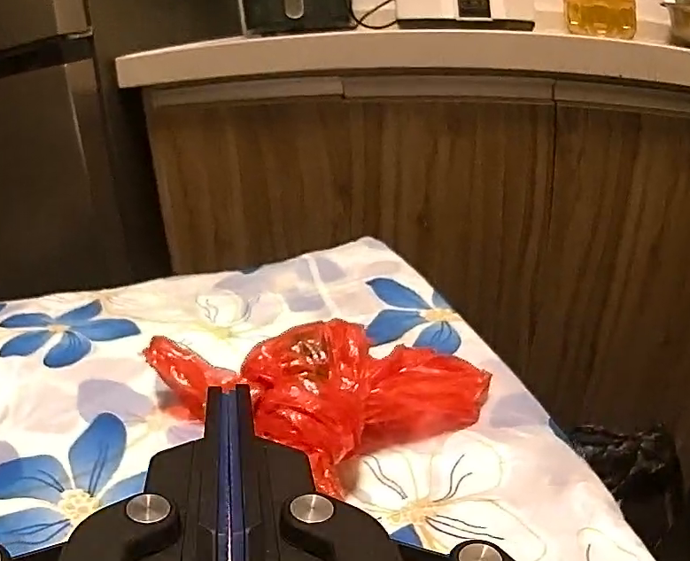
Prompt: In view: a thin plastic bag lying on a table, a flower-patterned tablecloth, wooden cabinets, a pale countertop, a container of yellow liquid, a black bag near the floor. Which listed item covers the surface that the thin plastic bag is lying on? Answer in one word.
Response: Tablecloth

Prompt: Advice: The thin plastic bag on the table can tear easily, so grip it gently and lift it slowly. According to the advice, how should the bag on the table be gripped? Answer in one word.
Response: Gently

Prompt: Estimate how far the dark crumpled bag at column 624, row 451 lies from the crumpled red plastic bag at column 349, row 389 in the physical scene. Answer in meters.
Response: 0.653 meters

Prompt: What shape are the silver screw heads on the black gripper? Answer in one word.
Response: Round

